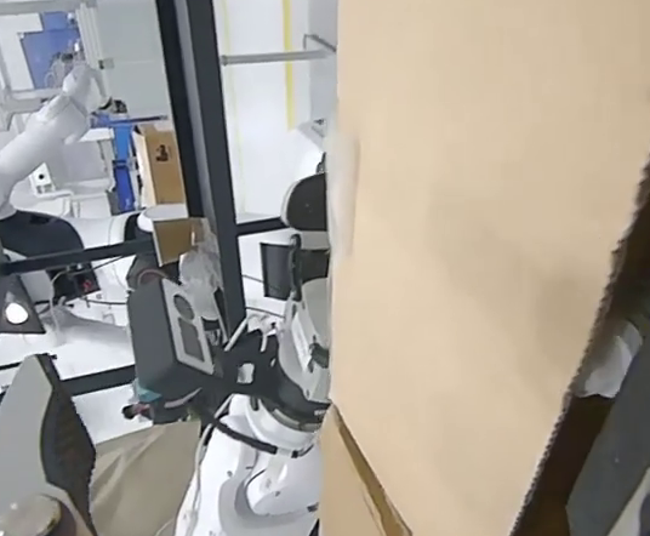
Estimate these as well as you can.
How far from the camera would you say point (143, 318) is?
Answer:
0.345m
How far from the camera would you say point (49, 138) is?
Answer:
1.488m
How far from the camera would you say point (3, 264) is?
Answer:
0.888m
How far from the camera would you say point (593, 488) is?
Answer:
0.087m
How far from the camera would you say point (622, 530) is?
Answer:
0.073m
